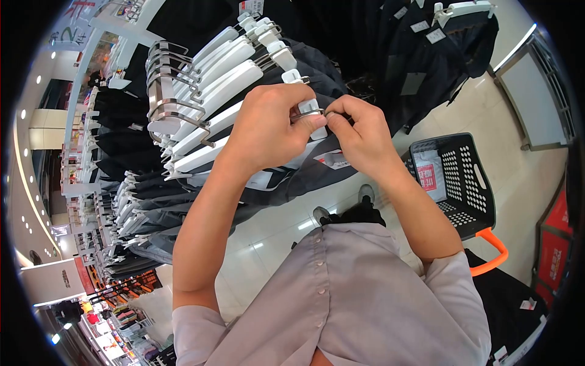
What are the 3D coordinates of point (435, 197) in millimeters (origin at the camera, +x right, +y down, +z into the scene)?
(985, 93, 1030)

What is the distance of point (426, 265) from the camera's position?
24.8 centimetres

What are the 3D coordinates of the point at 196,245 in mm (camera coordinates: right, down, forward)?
(-115, 73, 193)

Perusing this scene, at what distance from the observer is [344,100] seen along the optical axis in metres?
0.198

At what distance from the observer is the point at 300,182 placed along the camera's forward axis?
50.5cm

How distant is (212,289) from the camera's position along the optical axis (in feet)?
0.816

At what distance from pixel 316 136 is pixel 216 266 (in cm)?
24.2

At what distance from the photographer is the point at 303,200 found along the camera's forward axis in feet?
4.499

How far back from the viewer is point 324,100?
9.76 inches

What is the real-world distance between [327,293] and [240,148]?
0.778 feet

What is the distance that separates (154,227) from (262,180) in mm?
503

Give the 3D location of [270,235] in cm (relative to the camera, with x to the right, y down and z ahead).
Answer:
(-20.5, 45.4, 160.9)

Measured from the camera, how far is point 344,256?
325 mm

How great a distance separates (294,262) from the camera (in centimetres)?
33.5

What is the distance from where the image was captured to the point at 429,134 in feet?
3.655

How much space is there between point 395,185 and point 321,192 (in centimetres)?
120.0
